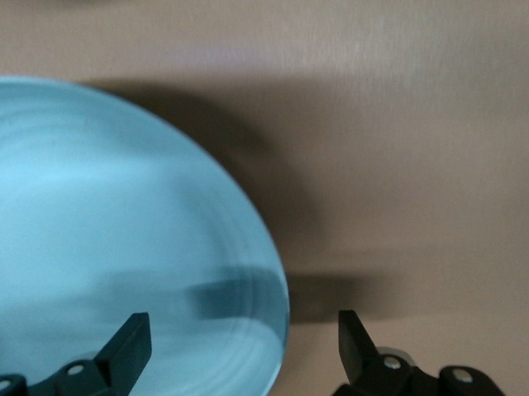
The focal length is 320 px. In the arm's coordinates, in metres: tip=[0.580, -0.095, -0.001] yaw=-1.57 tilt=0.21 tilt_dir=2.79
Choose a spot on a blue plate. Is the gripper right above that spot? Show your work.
Blue plate: at (124, 239)
Spot straight below the gripper: (245, 315)
Offset right in the image ≈ -0.058 m
Offset up in the image ≈ 0.041 m
Image right, in the arm's axes = (cos(yaw), sin(yaw)) = (cos(-1.57), sin(-1.57)) = (0.001, -1.000)
Image up, in the arm's axes = (-sin(yaw), cos(yaw)) = (1.000, 0.001)
Move = offset right × image right + offset up × image up = -0.058 × (0.001, -1.000) + 0.041 × (1.000, 0.001) = (0.041, 0.058) m
New position = tip + move = (0.580, -0.095) + (0.041, 0.058) = (0.621, -0.037) m
Distance to move = √(0.041² + 0.058²) = 0.071 m
Lined up (within 0.02 m)? 0.071 ≥ 0.02, so no
